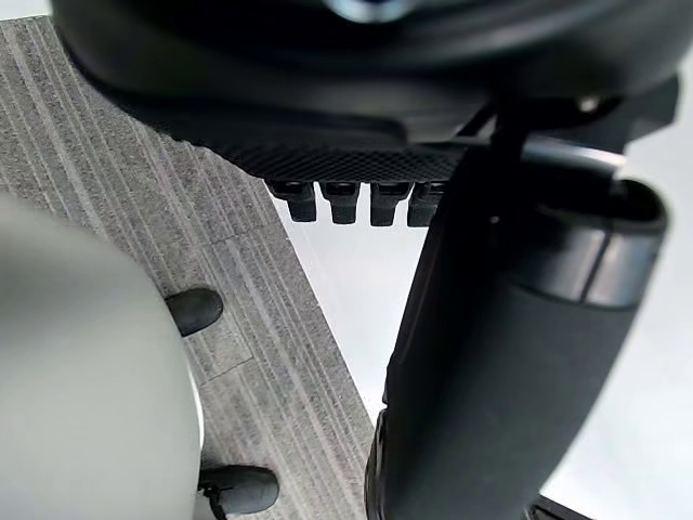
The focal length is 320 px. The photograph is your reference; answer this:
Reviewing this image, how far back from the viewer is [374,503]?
0.07m

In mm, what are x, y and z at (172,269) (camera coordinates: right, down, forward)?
(-320, -8, 549)

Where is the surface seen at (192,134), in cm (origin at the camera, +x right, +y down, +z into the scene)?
(-3.0, -2.5, 5.8)

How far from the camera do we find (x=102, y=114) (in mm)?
526

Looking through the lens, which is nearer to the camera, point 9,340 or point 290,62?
point 290,62

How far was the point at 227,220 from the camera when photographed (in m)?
0.59

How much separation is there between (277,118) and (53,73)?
0.72m

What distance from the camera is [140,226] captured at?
1.762 feet

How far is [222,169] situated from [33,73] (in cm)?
30.4

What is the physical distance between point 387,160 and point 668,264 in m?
0.17

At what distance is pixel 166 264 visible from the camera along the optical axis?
21.49 inches

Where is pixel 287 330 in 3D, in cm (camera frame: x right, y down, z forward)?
(-13.9, 10.7, 60.8)

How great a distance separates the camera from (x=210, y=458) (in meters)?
0.53

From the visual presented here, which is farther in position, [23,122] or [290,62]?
[23,122]

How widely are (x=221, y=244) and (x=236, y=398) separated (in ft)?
0.89

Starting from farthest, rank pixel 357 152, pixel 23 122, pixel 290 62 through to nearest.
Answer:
pixel 23 122, pixel 357 152, pixel 290 62

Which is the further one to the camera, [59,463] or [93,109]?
[93,109]

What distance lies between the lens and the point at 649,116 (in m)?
0.06

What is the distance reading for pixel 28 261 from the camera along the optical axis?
0.15 meters

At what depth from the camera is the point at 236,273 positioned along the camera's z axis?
0.59 m

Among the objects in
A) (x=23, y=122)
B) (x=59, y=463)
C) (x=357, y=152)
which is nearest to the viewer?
(x=357, y=152)

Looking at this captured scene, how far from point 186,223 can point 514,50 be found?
2.029 feet

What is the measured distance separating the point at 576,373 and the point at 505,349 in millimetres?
11
